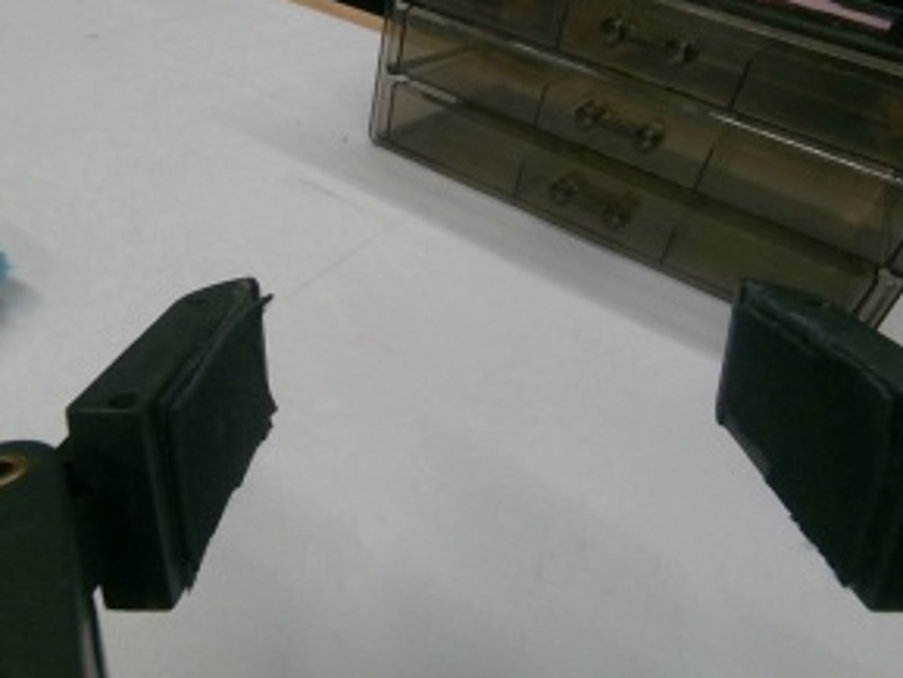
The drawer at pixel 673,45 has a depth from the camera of 0.25 metres.
